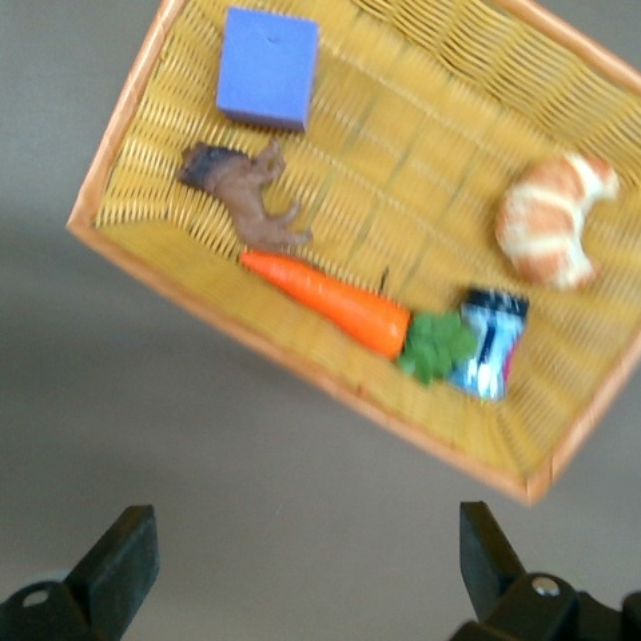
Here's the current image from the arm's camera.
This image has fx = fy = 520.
The displacement from the fingertips to the croissant seen at <556, 221> in the end-effector frame is 16 centimeters right, 11 centimeters up and 21 centimeters forward.
The gap between the jaw tips and the tray seen at <128, 160> is about 29 centimeters.
The distance from the fingertips to the carrot seen at <333, 305> is 24 centimeters.
The fingertips would draw even with the purple cube seen at <267, 67> after a forward move of 19 centimeters.
The small dark packet seen at <489, 343> sits 25 centimeters from the gripper's fingertips.
To center the purple cube seen at <267, 67> on the tool axis, the gripper moves 4 centimeters left and 20 centimeters up.
